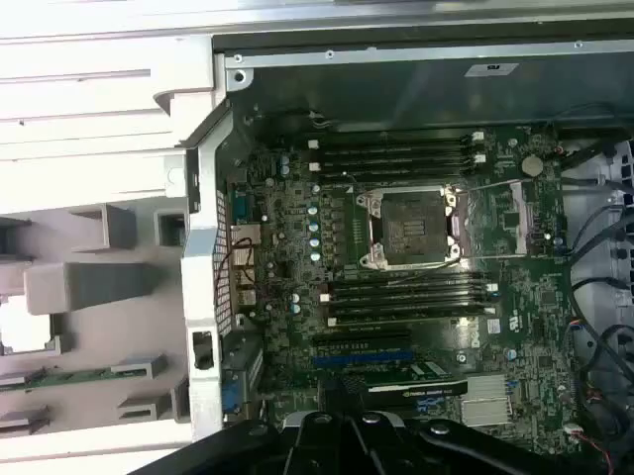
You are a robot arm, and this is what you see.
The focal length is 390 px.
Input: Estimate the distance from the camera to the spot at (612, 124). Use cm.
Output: 37.5 cm
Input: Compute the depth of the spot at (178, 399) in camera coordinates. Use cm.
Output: 32.9 cm
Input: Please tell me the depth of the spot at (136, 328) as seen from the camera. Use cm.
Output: 36.2 cm
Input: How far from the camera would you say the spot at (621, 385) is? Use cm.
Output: 35.8 cm
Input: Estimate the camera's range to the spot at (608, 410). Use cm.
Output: 35.5 cm
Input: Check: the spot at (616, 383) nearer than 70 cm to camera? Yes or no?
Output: yes
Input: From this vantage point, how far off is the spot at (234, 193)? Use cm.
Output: 35.4 cm
